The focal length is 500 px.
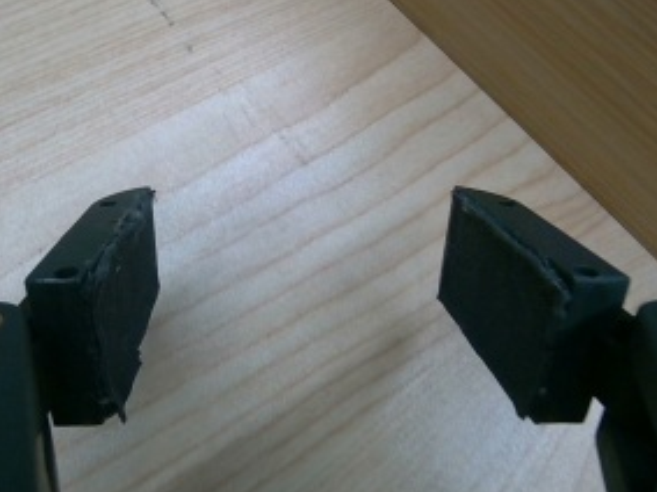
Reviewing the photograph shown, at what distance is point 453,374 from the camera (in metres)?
0.114

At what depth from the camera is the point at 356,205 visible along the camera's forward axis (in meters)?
0.126

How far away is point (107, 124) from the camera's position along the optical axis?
12.1 cm

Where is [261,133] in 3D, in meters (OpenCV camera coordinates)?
(-0.018, -0.029, 0.129)

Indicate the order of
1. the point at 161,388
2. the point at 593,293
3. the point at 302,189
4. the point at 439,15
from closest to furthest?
the point at 593,293
the point at 161,388
the point at 302,189
the point at 439,15

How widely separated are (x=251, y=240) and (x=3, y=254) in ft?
0.182

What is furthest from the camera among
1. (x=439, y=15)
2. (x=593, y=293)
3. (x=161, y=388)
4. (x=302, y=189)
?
(x=439, y=15)

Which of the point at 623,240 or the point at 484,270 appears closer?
the point at 484,270

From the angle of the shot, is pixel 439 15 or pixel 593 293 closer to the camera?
pixel 593 293

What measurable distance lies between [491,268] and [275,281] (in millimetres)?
49

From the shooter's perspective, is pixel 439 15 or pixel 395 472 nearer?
pixel 395 472

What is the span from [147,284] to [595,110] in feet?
0.362

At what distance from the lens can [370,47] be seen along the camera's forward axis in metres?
0.148

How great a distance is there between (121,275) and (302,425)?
50 mm

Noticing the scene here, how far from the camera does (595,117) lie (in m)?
0.128

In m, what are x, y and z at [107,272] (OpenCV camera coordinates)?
(-0.033, 0.004, 0.071)

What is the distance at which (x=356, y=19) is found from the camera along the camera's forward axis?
15.1 cm

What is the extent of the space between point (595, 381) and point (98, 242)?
0.241ft

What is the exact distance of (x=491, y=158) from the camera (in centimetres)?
14.0

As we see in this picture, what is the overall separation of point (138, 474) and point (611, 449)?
7.8cm

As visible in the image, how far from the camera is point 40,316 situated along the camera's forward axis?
65 millimetres

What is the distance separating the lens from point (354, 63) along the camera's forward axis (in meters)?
0.144

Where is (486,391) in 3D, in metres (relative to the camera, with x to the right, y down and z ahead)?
(0.033, 0.031, 0.114)
